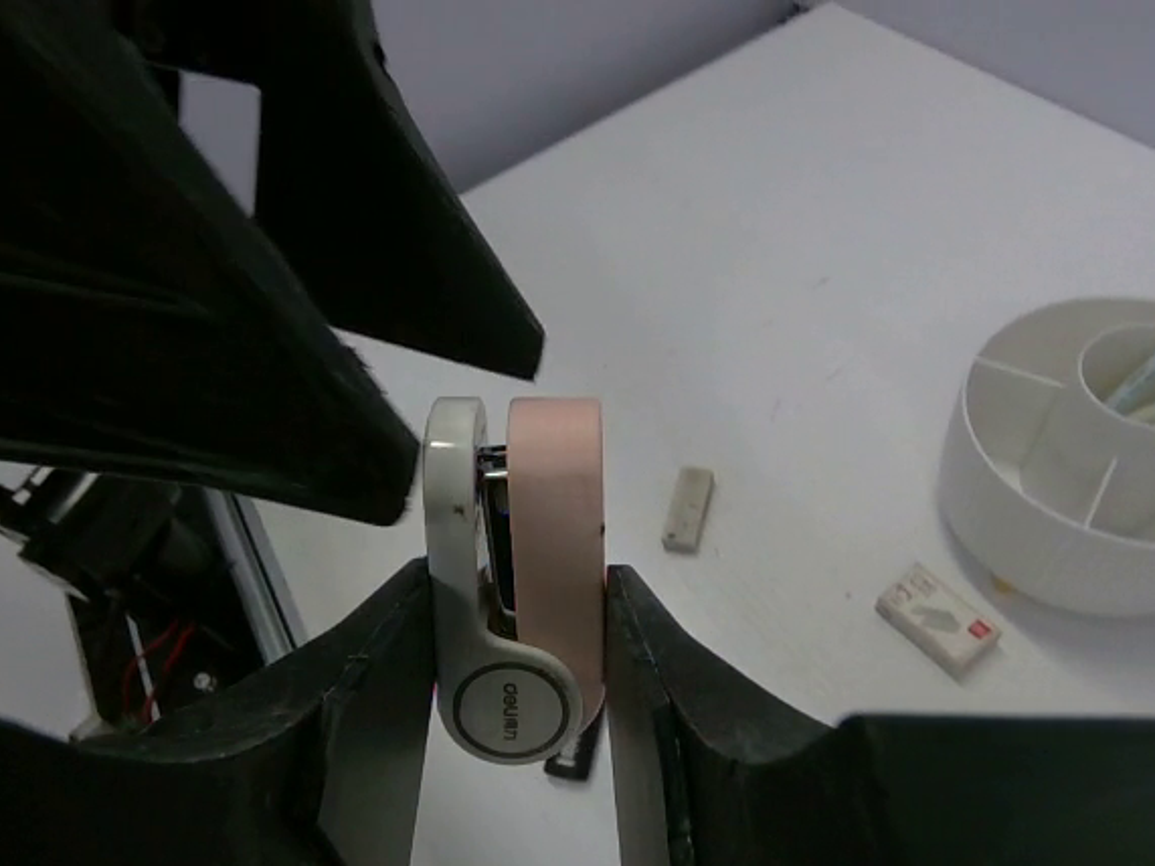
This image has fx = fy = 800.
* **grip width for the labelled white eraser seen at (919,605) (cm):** 3
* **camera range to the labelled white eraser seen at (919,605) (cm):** 41
